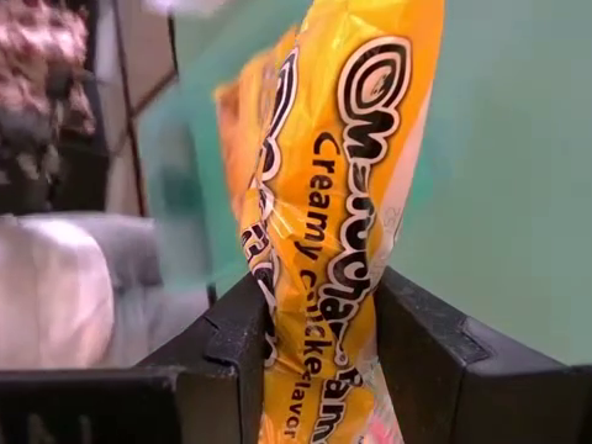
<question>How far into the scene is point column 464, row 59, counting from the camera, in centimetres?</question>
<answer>26.6 centimetres</answer>
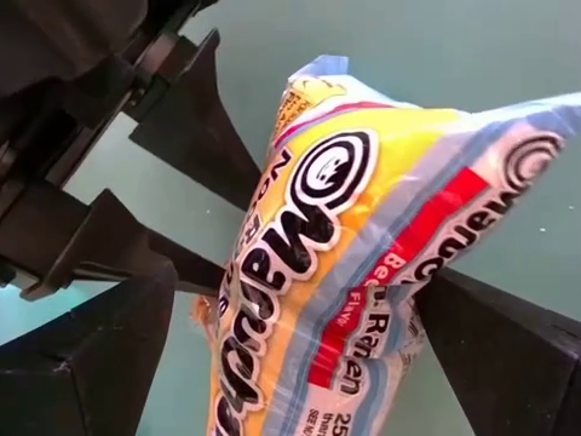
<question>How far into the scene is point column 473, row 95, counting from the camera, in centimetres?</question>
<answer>13.9 centimetres</answer>
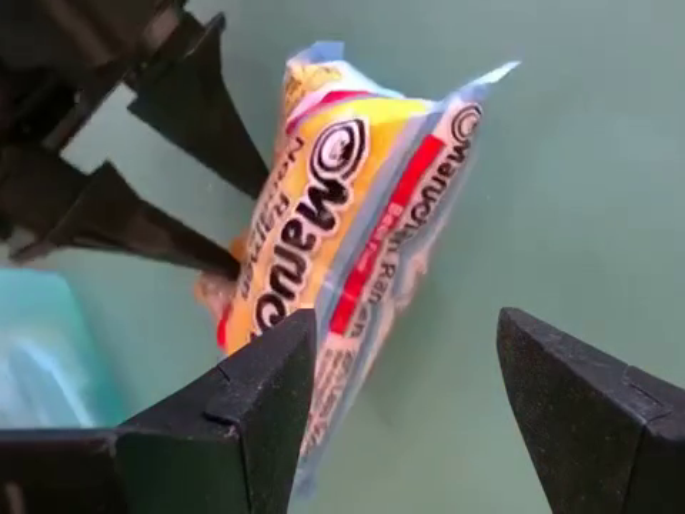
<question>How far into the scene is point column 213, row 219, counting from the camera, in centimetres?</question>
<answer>26.1 centimetres</answer>
